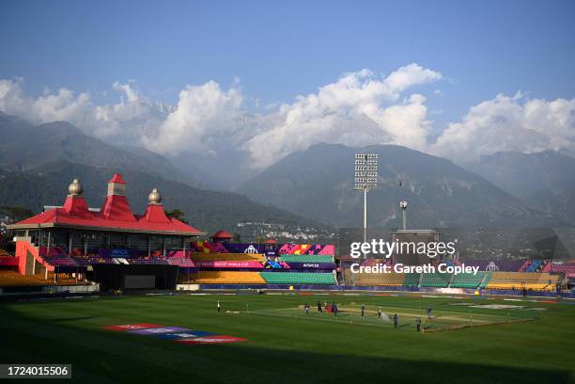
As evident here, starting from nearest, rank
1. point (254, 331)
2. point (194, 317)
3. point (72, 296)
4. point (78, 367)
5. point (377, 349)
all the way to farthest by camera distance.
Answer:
point (78, 367) < point (377, 349) < point (254, 331) < point (194, 317) < point (72, 296)

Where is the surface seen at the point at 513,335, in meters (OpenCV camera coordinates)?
(18.38, 11.66, 46.84)

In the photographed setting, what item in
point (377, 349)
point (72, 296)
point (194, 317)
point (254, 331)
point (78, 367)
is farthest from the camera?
point (72, 296)

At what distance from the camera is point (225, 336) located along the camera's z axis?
4353 cm

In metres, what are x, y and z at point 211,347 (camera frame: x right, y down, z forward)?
(-4.98, 10.24, 37.94)

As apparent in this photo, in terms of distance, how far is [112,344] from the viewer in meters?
38.7

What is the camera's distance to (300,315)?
2308 inches

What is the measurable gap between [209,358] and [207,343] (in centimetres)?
567

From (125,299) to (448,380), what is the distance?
2193 inches

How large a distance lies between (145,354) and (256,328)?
49.2ft

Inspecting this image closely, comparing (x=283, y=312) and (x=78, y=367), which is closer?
(x=78, y=367)

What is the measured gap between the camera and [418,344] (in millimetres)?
41031

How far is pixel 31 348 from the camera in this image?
36.2 m

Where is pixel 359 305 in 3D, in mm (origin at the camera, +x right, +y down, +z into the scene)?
(9127, 14377, 73125)

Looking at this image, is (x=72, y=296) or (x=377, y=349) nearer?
(x=377, y=349)

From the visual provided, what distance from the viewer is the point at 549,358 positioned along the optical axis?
36.9m

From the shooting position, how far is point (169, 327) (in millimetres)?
48219

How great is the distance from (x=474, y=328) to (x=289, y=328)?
16601 millimetres

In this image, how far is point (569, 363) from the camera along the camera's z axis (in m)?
34.8

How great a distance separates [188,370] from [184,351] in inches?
222

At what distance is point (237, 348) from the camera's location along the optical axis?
3791 cm

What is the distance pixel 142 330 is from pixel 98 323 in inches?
265

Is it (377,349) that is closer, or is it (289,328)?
(377,349)
